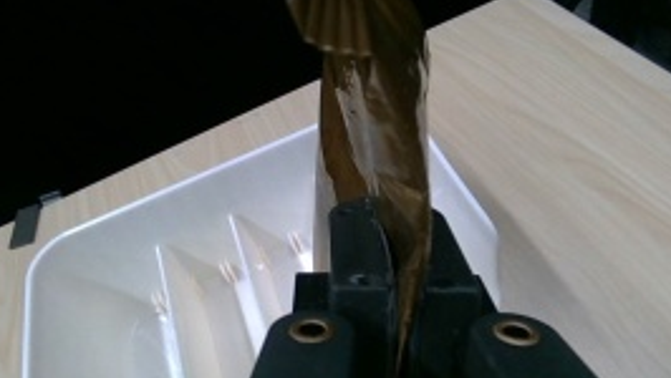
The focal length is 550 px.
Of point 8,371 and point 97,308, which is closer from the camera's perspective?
point 97,308

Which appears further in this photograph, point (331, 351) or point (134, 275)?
point (134, 275)

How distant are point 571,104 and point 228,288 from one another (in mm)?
288

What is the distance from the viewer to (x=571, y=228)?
349 mm

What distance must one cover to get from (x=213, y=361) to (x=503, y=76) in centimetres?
31.7

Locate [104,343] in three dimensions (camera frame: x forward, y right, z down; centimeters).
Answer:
(33.4, -14.3, 9.6)

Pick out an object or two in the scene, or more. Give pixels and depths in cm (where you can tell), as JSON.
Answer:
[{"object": "pouch", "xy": [367, 89]}, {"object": "tray", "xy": [84, 326], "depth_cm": 32.3}]

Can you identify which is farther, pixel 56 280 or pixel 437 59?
pixel 437 59

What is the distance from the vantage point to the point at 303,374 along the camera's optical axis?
0.062 metres

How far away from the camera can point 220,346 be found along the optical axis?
1.133ft

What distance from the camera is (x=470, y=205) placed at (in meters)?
0.269

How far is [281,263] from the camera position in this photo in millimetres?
373

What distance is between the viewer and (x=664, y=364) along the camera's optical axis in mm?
284

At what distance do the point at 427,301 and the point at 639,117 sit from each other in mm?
386

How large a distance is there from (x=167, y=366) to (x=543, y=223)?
0.851ft

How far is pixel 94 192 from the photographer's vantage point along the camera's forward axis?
481mm

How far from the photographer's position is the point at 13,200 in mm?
1081

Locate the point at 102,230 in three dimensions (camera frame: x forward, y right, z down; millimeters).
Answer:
(318, -137, 24)
